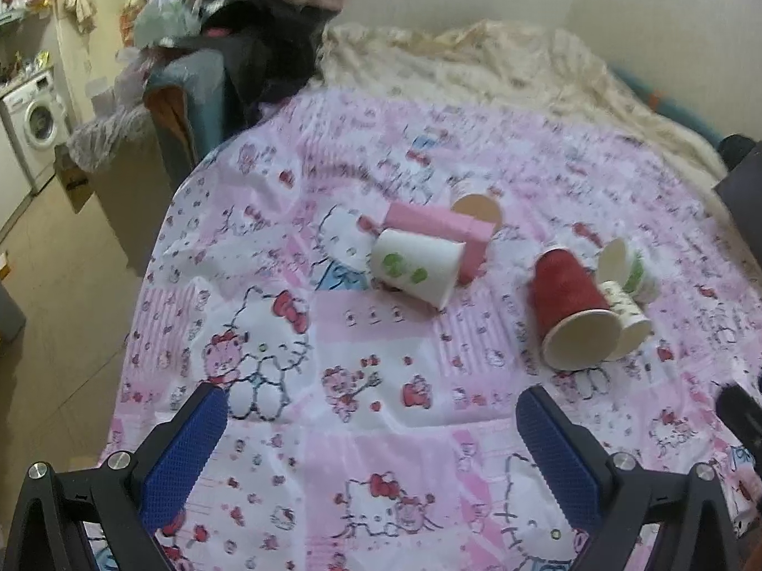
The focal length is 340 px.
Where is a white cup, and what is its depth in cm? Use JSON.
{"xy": [419, 265], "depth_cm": 31.1}
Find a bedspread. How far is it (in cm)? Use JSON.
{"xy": [373, 478], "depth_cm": 23.0}
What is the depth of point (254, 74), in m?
0.689
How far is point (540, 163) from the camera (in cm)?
55.8
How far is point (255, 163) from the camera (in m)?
0.430
